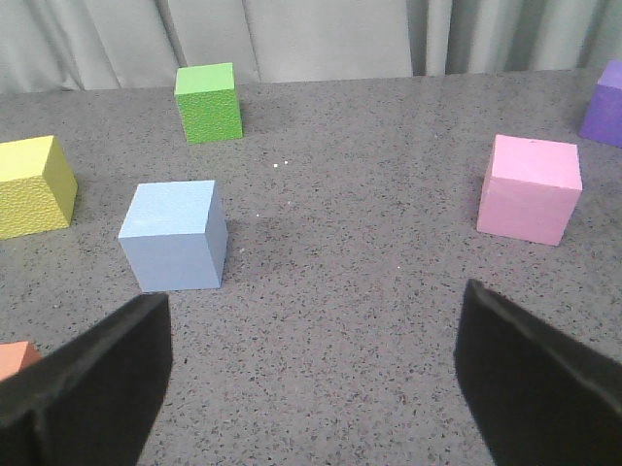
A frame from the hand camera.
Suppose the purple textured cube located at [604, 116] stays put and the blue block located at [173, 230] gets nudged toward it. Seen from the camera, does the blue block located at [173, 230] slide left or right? Right.
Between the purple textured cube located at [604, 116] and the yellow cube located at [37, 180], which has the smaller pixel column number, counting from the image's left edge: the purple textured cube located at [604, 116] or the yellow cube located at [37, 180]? The yellow cube.
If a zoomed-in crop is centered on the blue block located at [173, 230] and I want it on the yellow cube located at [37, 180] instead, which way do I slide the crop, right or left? Left.
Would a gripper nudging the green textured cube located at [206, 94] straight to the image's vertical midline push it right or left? Right.
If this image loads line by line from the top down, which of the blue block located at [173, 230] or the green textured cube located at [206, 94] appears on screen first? The green textured cube.
